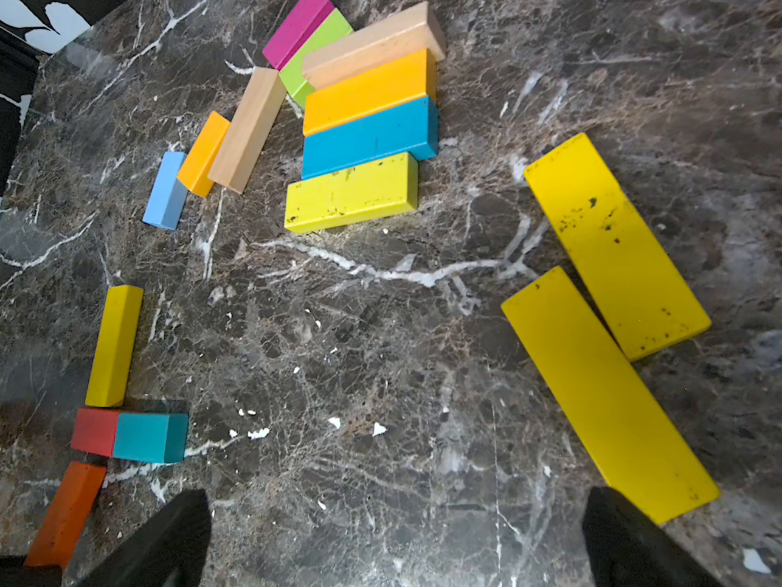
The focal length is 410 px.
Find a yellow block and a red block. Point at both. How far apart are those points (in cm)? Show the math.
Yellow block: pixel (641, 454), depth ≈ 14.6 cm
Red block: pixel (94, 434), depth ≈ 31.2 cm
Difference across the image ≈ 32.0 cm
Depth difference = 31.2 − 14.6 = 16.6 cm
Total distance = √(difference across the image² + depth difference²) = √(32.0² + 16.6²) = 36.0 cm
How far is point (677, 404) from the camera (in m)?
0.156
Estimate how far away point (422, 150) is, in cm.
22.9
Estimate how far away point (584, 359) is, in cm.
16.2
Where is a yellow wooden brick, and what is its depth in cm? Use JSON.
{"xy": [402, 82], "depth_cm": 24.1}
